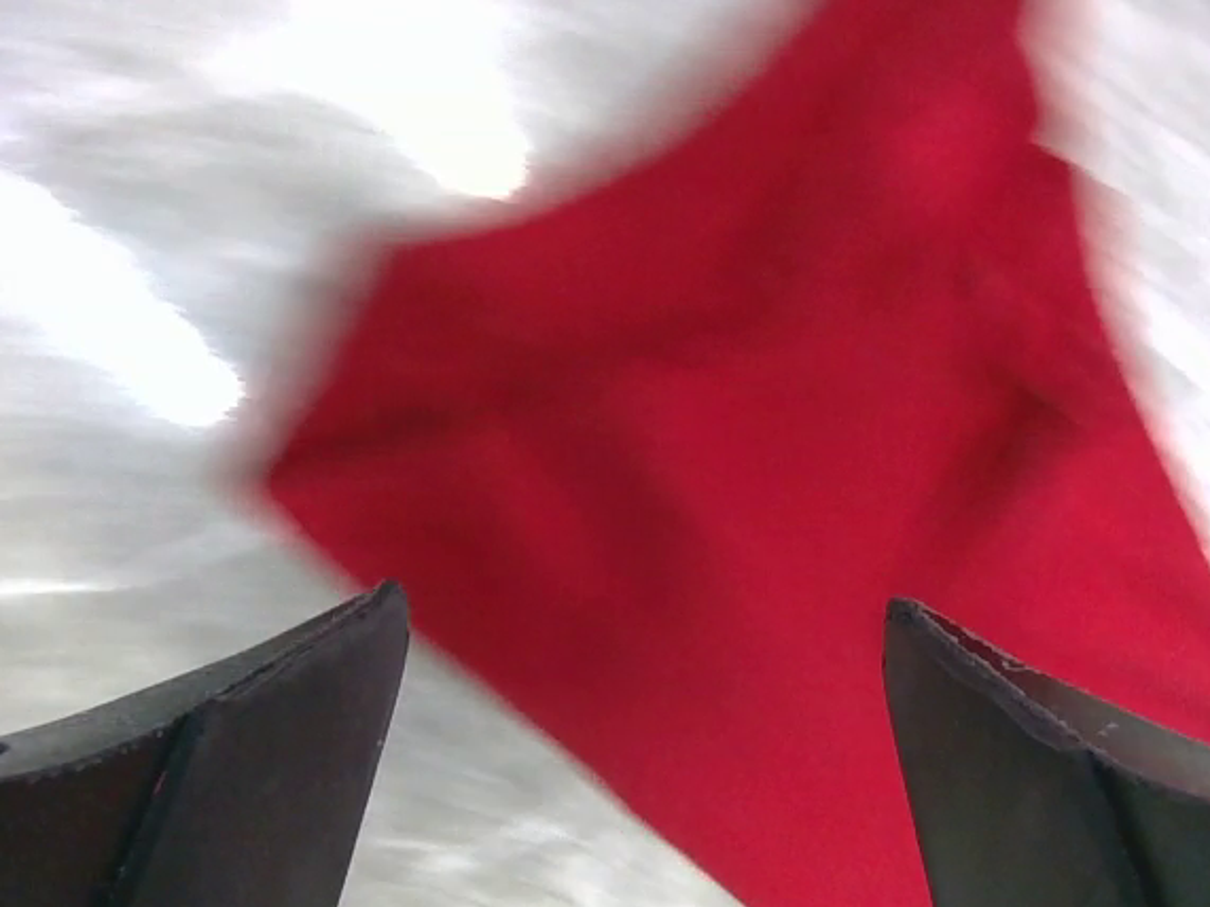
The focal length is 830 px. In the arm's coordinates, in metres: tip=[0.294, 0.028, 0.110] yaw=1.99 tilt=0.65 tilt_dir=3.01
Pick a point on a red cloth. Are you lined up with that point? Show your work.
Red cloth: at (785, 382)
Where the gripper would land if it went straight down: (527, 466)
Error right in the image ≈ 0.080 m
Error up in the image ≈ 0.020 m
Image right, in the arm's axes = (cos(yaw), sin(yaw)) = (cos(1.99), sin(1.99)) = (-0.407, 0.913)
Image up, in the arm's axes = (-sin(yaw), cos(yaw)) = (-0.913, -0.407)
Move = error right × image right + error up × image up = 0.080 × (-0.407, 0.913) + 0.020 × (-0.913, -0.407) = (-0.051, 0.065) m
Target = tip + move = (0.294, 0.028) + (-0.051, 0.065) = (0.243, 0.093) m
Length of the move = √((-0.051)² + 0.065²) = 0.083 m
Lined up (within 0.02 m)? 0.083 ≥ 0.02, so no
